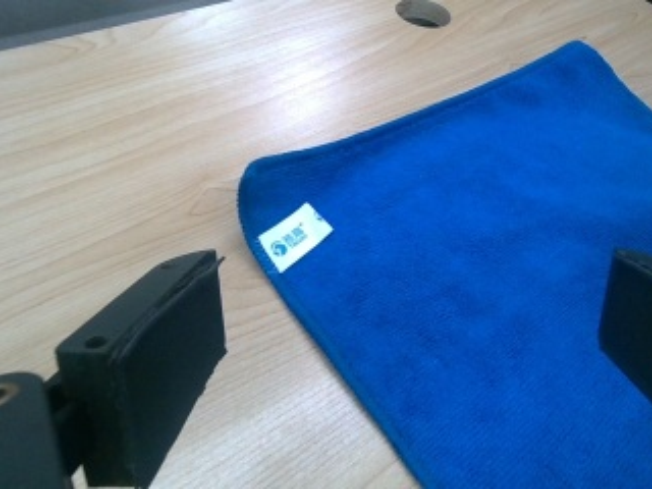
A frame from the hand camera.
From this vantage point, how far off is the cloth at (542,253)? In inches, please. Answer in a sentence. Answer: The cloth at (542,253) sits about 8.9 in away.
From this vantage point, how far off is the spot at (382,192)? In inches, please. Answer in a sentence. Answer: The spot at (382,192) sits about 9.7 in away.
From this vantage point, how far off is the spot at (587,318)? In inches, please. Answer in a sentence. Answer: The spot at (587,318) sits about 8.1 in away.
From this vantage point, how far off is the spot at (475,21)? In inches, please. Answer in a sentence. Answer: The spot at (475,21) sits about 14.8 in away.
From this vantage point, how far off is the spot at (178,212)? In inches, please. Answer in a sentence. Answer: The spot at (178,212) sits about 9.2 in away.
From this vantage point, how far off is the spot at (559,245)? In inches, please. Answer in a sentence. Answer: The spot at (559,245) sits about 9.1 in away.
